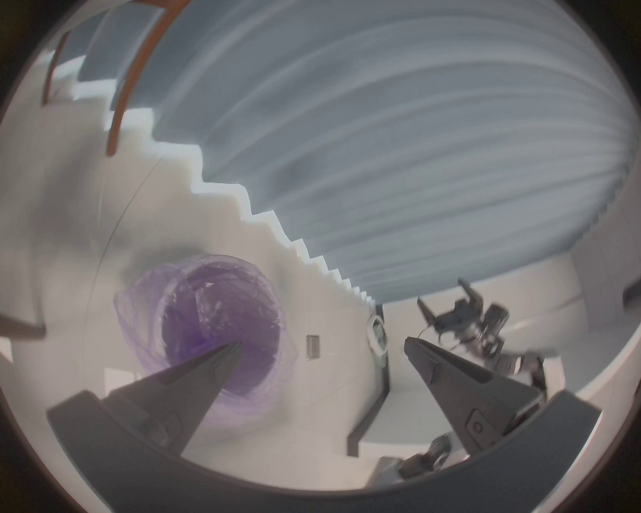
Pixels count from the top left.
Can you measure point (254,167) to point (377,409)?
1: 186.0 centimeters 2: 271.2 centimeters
1
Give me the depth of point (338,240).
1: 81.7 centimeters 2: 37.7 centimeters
1
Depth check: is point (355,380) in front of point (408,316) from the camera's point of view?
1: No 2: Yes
2
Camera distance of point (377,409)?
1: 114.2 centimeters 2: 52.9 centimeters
1
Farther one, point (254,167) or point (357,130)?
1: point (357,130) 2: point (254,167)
2
